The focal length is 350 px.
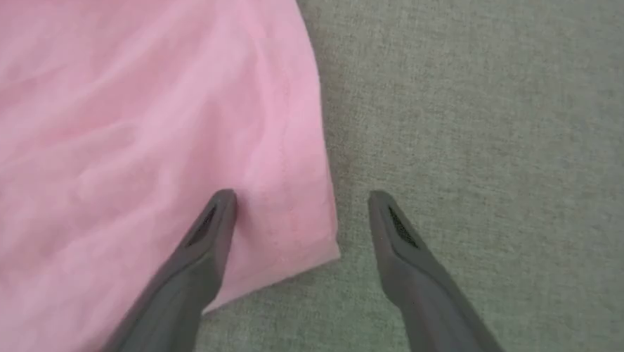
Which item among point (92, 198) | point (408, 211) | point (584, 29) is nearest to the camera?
point (92, 198)

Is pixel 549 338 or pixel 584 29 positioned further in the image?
pixel 584 29

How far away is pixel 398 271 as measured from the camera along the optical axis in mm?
85

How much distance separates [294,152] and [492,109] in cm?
8.8

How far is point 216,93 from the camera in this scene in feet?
0.388

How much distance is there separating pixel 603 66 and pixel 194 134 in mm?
183

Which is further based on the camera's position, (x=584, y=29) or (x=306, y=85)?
(x=584, y=29)

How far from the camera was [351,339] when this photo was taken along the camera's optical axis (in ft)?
0.388

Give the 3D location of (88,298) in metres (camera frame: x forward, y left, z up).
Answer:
(0.101, 0.065, -0.036)

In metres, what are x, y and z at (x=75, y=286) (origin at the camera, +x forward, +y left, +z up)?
(0.102, 0.070, -0.033)

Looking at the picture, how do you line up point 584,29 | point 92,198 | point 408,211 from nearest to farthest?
point 92,198 < point 408,211 < point 584,29

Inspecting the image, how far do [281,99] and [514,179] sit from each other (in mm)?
95

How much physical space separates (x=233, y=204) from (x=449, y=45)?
115 millimetres

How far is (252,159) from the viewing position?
0.117m

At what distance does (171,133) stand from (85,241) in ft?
0.138

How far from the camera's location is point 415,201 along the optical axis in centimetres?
13.0

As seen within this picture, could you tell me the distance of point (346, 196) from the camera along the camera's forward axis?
128 millimetres

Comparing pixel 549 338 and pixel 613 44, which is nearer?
pixel 549 338

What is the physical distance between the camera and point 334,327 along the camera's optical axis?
0.119m

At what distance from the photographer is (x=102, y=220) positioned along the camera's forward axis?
0.108 meters

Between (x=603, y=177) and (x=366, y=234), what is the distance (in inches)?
4.10

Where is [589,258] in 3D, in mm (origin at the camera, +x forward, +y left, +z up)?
(134, -106, -31)

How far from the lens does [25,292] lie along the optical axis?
102 millimetres
